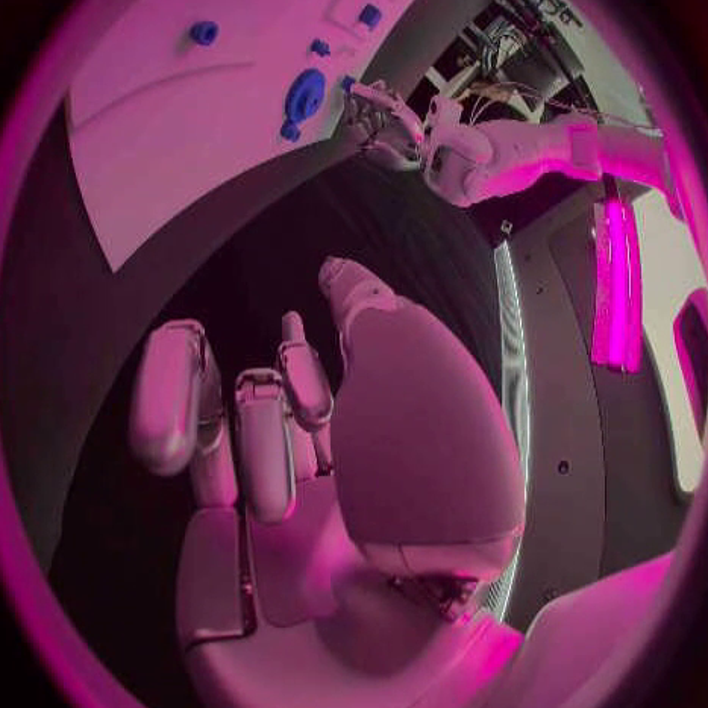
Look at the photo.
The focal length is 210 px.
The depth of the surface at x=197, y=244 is 21 cm.
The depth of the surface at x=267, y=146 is 20 cm.
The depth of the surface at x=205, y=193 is 16 cm.
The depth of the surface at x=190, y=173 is 12 cm.
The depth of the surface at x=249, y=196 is 25 cm.
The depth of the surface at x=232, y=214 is 24 cm.
